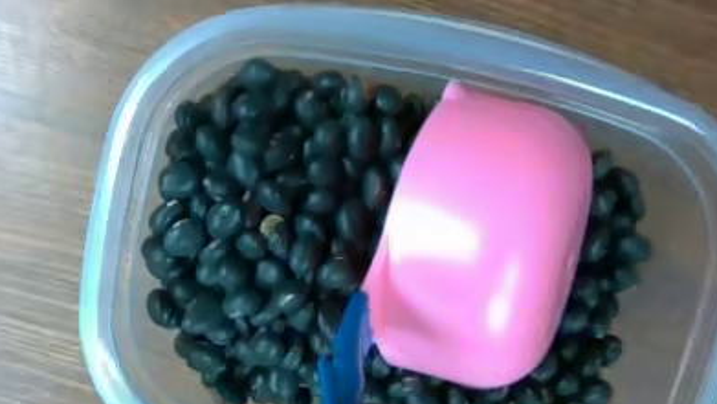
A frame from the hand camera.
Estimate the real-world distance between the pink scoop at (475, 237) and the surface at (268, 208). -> Straight line: 5.0 centimeters.
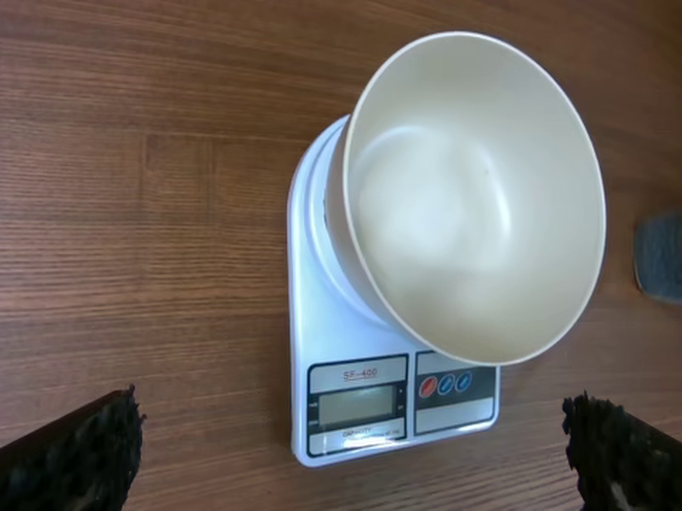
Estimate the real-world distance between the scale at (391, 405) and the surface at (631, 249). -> Straight line: 29.7 centimeters.
